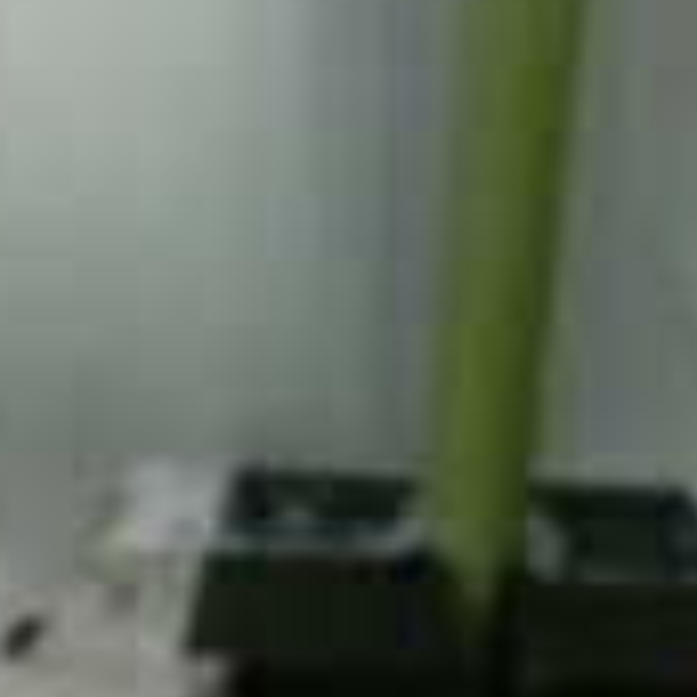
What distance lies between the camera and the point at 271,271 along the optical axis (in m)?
0.075

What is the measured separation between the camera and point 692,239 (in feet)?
0.237

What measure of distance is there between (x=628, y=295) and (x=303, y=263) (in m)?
0.020

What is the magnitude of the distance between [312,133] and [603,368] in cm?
2.3

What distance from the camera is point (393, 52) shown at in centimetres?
7.1

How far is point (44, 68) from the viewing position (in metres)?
0.074

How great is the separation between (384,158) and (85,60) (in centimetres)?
1.8

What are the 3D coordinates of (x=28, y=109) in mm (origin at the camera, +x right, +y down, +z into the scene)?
(-19, -14, 74)

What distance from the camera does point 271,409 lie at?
0.076 metres

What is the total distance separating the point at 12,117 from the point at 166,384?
0.71 inches

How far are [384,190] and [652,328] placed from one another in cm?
1.8

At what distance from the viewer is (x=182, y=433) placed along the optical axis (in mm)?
76

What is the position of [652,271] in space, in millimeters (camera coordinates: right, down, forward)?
(18, -5, 73)

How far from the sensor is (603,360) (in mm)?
74

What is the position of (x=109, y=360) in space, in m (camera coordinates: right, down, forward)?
(-0.015, 0.001, 0.076)

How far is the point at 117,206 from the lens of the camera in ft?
0.245

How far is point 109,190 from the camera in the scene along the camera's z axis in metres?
0.075
